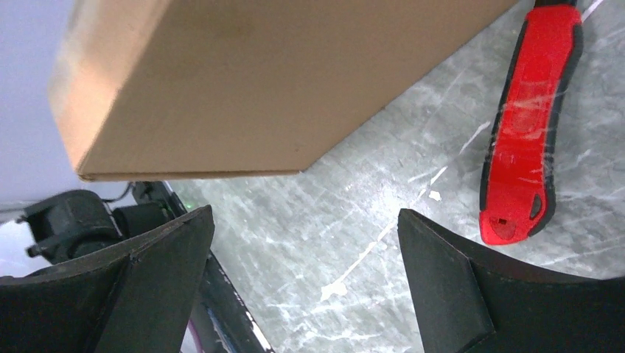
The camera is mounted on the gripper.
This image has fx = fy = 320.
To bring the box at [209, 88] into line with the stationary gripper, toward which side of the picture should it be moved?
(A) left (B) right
B
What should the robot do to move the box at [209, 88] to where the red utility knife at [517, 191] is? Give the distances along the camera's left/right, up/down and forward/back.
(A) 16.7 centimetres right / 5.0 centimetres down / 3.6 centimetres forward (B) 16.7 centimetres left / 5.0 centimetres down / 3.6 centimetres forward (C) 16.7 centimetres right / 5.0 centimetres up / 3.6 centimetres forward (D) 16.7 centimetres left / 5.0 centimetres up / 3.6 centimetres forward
A
